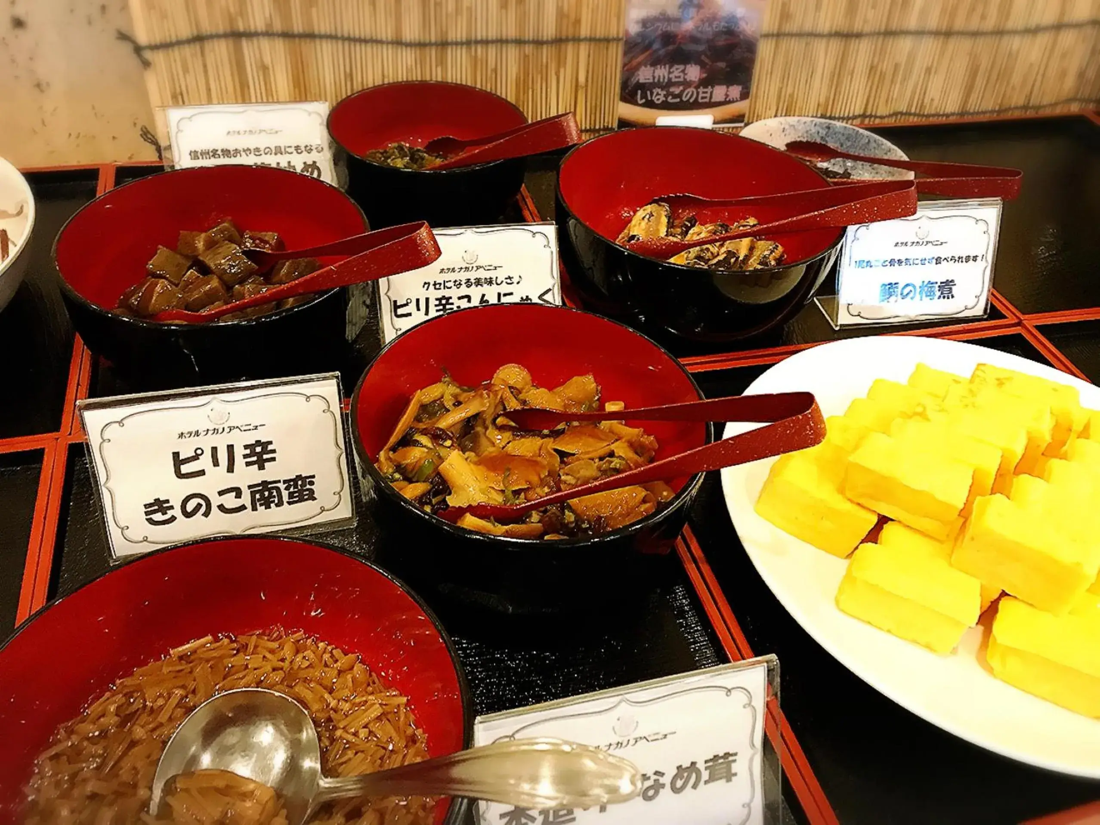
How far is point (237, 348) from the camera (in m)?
0.440
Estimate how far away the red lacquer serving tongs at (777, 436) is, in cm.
30.9
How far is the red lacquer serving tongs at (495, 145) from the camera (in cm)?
48.4
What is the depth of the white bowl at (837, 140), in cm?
58.9
